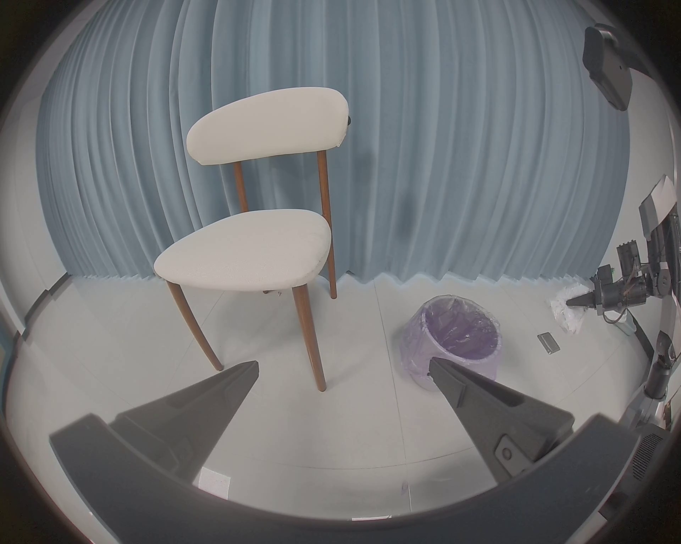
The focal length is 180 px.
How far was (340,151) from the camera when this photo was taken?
61.4cm

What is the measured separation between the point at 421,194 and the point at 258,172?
2.114 feet

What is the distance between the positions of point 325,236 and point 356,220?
17.64 inches

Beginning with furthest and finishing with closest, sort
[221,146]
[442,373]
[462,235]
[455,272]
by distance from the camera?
[455,272] → [462,235] → [221,146] → [442,373]

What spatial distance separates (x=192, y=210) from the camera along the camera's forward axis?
65.6 cm

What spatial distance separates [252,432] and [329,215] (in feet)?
2.378

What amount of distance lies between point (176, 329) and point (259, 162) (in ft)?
2.651

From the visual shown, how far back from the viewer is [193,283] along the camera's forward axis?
0.274 metres

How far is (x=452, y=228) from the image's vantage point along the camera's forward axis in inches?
29.69

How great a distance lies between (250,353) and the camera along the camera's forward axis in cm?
59.8

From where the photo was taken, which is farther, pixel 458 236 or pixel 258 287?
pixel 458 236

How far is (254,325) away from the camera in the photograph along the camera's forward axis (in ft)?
2.314

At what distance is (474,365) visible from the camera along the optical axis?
324mm

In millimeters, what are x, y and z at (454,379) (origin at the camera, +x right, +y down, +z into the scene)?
(52, 48, 68)

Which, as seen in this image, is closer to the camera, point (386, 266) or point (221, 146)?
point (221, 146)

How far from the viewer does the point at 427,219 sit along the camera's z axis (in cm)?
76.3

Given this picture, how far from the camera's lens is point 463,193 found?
0.653 meters

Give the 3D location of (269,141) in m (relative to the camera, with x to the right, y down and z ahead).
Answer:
(-0.201, -0.369, 0.428)

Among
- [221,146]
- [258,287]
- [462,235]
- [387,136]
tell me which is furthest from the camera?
[462,235]

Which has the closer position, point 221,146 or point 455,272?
point 221,146

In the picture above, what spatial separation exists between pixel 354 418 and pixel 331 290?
51.1cm

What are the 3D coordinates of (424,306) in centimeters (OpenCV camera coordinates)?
(23.1, 9.4, 47.5)

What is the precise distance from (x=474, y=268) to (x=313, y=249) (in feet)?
3.134
